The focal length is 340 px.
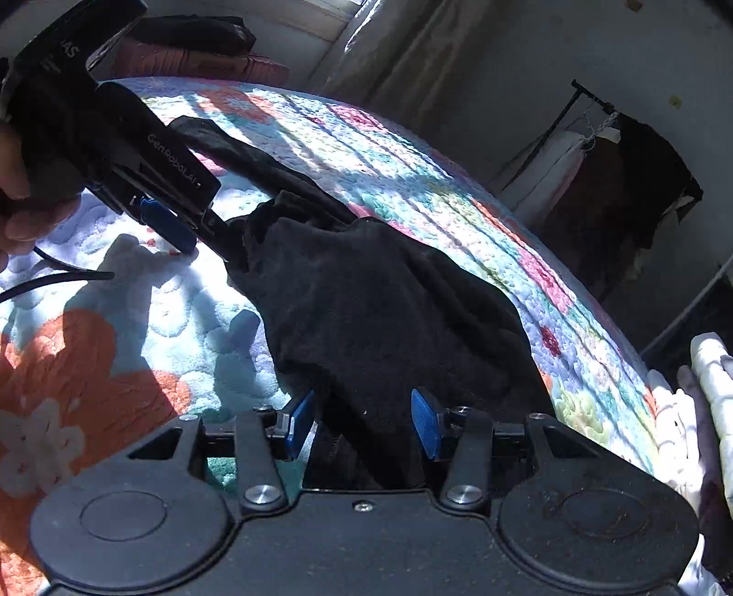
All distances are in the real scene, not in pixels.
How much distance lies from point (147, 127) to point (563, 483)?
182 millimetres

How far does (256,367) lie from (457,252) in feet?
1.094

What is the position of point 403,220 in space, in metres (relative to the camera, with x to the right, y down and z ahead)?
(0.054, -0.131, 0.435)

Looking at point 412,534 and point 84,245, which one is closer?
point 412,534

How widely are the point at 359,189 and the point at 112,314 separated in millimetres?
347

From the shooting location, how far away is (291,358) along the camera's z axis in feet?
0.605

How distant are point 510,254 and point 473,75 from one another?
3.432 feet

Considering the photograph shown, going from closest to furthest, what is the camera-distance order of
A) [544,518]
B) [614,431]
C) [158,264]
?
[544,518] → [158,264] → [614,431]

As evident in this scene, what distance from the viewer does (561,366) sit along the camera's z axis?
389mm

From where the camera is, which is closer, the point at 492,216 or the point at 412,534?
the point at 412,534

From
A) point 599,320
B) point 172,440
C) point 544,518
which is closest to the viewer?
point 544,518

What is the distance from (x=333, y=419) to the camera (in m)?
0.165

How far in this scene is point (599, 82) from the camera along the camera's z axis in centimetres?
85.8

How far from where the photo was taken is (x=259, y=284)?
22.3cm

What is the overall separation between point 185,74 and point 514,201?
3.343 feet

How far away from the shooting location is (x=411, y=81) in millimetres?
1032

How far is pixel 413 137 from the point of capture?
0.877 meters

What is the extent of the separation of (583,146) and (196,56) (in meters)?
1.074

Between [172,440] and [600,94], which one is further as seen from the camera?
[600,94]

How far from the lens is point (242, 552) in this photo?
42 millimetres

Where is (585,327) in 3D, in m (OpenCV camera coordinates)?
(0.413, 0.013, 0.538)

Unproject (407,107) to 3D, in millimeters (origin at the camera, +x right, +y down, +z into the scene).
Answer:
(169, -795, 1101)

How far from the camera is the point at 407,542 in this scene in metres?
0.046
